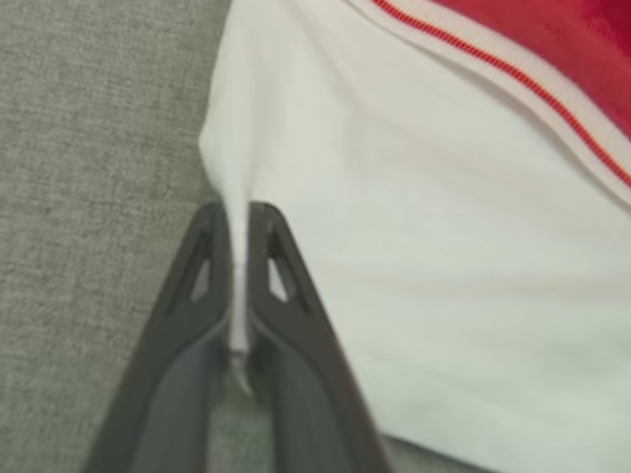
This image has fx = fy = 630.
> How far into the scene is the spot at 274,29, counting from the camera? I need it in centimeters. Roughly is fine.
About 15 centimeters
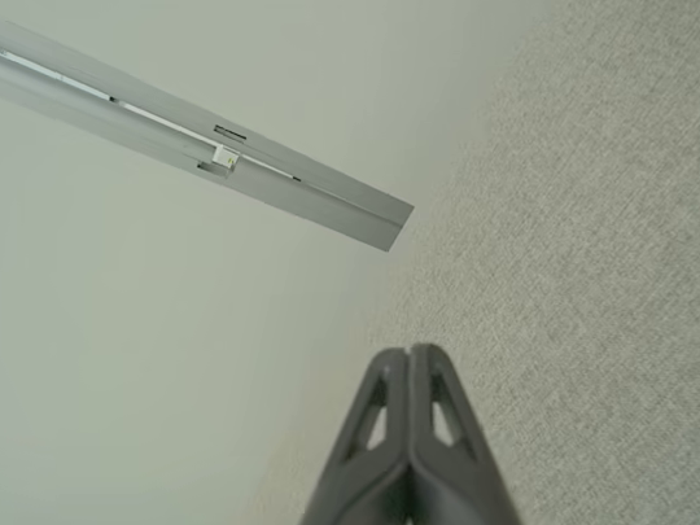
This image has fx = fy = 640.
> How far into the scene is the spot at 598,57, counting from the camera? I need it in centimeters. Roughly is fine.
About 28 centimeters
